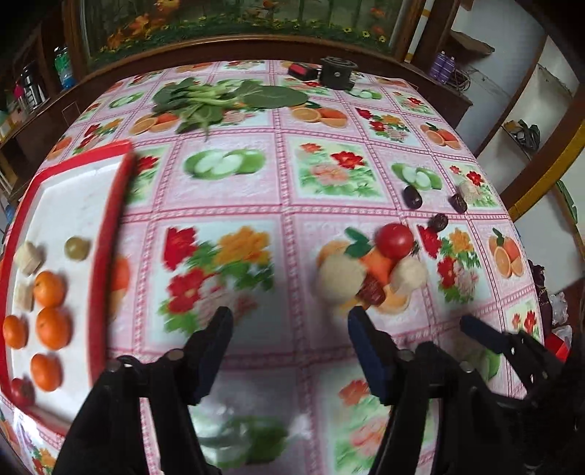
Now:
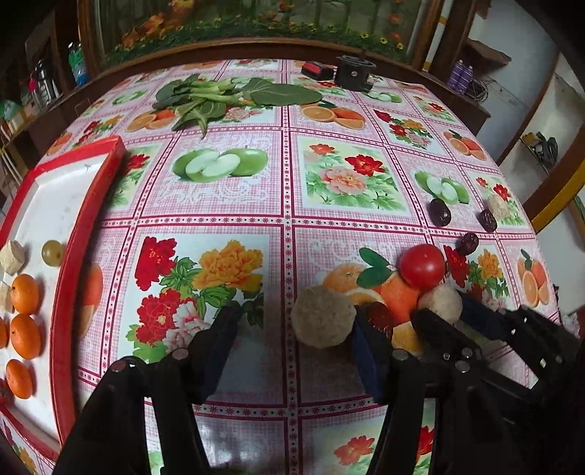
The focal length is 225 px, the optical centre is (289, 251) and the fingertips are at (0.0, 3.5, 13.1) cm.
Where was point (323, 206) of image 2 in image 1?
[314, 196]
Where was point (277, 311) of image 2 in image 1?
[283, 278]
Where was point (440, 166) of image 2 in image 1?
[416, 157]
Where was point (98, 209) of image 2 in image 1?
[119, 206]
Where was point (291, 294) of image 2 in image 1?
[293, 265]
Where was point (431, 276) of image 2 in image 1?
[401, 248]
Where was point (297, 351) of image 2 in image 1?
[304, 307]
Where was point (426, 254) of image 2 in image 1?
[396, 231]
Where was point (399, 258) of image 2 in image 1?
[376, 235]
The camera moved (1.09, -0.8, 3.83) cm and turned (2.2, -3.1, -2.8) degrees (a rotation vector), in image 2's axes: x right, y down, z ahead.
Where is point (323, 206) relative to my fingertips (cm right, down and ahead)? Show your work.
Match in image 1: (314, 196)
Lens distortion: small
With the camera's turn undone = (314, 196) rotated by (-2.2, 3.1, 2.8) degrees = (329, 206)
Disparity in x = 329 - 323 = 6 px, too small to triangulate
Depth ~ 16.6 cm
Right of the camera = (x - centre x) * depth / focal length = (323 - 289) * 16.6 / 225 = 2.5 cm
Down from the camera = (y - centre y) * depth / focal length = (206 - 251) * 16.6 / 225 = -3.3 cm
Offset = (right, down, depth) - fingertips = (2.5, -3.3, 16.6) - (0.0, 3.5, 13.1) = (2.5, -6.8, 3.5) cm
Is that point where the fingertips would close? no
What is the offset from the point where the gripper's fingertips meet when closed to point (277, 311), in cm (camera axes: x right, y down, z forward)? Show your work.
Match in image 1: (283, 278)
Lens distortion: small
With the camera's turn undone = (283, 278) rotated by (-2.2, 3.1, 2.8) degrees = (294, 287)
Disparity in y = 287 - 311 = -24 px
Pixels from centre = 287 - 251 = 36 px
Depth = (focal length * move down - pixels from centre * move ahead) / disparity = (225 * (-0.8) - 36 * 3.83) / (-24) = (-180 - 137.88) / (-24) = -317.88 / (-24) = 13.2 cm
Right of the camera = (x - centre x) * depth / focal length = (277 - 289) * 13.2 / 225 = -0.7 cm
Down from the camera = (y - centre y) * depth / focal length = (311 - 251) * 13.2 / 225 = 3.5 cm
Offset = (right, down, depth) - fingertips = (-0.7, 3.5, 13.2) - (0.0, 3.5, 13.1) = (-0.7, 0.0, 0.1) cm
Is that point where the fingertips would close? yes
